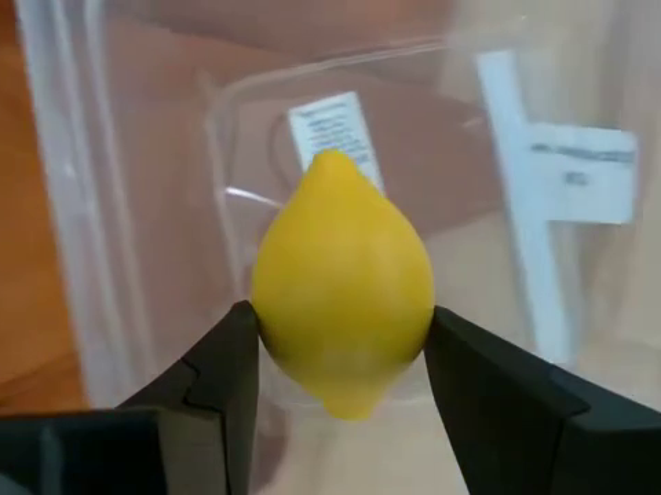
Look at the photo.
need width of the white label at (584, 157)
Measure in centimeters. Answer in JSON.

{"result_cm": 3.8}

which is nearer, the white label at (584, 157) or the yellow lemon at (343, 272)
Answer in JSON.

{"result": "yellow lemon"}

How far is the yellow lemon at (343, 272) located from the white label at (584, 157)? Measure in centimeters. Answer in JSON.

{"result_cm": 12.9}

